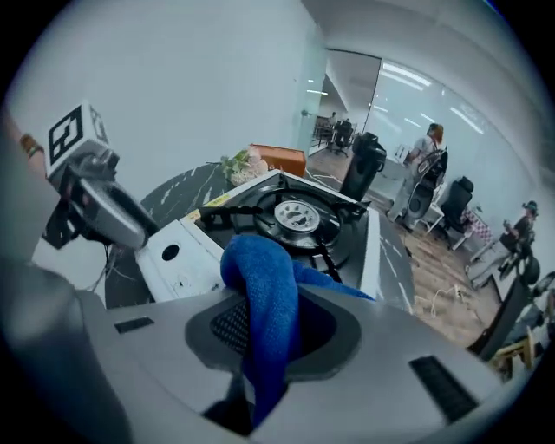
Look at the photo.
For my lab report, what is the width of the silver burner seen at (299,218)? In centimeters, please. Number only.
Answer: 6.7
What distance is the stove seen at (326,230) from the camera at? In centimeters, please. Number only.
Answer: 17.9
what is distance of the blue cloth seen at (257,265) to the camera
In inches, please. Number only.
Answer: 3.4
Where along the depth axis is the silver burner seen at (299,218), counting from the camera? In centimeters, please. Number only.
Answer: 18.9
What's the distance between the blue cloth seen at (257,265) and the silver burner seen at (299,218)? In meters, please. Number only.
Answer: 0.118
